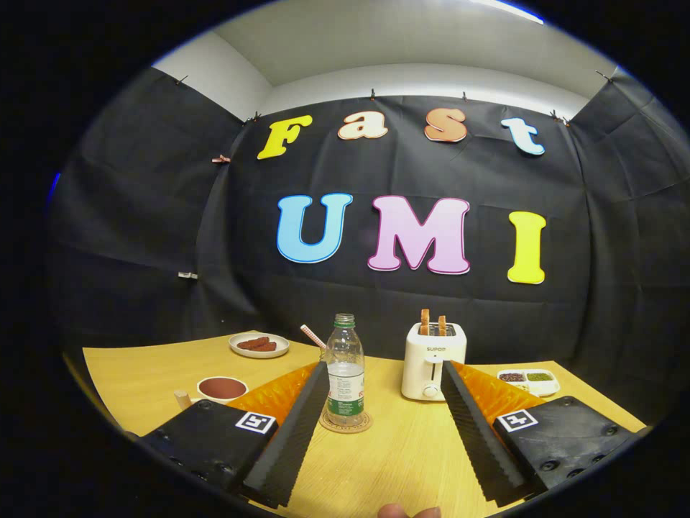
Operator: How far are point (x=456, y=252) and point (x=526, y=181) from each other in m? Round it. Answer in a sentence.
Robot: From point (x=456, y=252) to point (x=526, y=181) it is 0.46 m.
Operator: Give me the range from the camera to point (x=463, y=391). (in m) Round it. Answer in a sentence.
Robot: From the viewpoint of this photo, point (x=463, y=391) is 0.08 m away.
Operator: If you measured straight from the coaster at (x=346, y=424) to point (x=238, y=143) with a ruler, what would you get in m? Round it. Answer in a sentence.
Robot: As the crow flies, the coaster at (x=346, y=424) to point (x=238, y=143) is 1.67 m.
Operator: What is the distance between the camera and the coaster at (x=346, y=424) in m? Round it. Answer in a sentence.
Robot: The depth at the coaster at (x=346, y=424) is 0.29 m.
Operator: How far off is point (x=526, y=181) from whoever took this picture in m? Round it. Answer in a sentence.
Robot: Point (x=526, y=181) sits 0.66 m from the camera.
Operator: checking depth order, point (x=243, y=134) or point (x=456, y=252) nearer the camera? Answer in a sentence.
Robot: When point (x=243, y=134) and point (x=456, y=252) are compared by distance to the camera, the closer is point (x=456, y=252).
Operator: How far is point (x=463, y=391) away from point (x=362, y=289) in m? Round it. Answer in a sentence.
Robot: The straight-line distance between point (x=463, y=391) and point (x=362, y=289) is 0.70 m.
